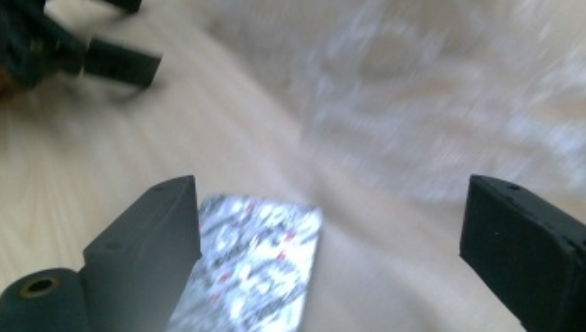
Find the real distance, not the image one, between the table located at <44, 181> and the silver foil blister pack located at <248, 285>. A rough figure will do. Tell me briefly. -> Just about 14 cm.
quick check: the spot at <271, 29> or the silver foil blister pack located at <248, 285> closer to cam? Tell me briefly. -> The silver foil blister pack located at <248, 285> is closer.
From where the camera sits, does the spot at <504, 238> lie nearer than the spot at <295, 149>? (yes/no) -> Yes.
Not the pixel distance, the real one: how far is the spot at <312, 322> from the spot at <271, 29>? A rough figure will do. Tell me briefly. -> They're about 16 cm apart.
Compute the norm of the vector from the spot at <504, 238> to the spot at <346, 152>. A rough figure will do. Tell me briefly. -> 11 cm or so.
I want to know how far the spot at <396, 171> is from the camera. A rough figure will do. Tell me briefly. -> It's roughly 17 cm from the lens.
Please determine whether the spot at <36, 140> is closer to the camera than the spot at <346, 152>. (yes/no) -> No.
